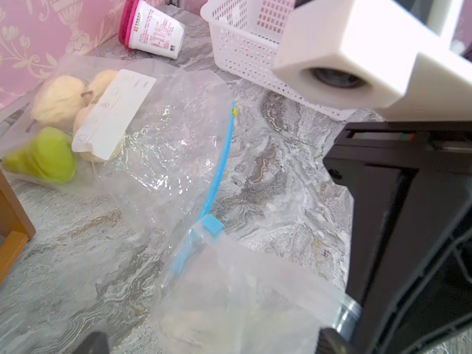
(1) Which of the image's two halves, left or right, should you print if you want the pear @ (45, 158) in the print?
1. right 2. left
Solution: 2
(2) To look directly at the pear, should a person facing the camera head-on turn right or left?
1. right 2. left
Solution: 1
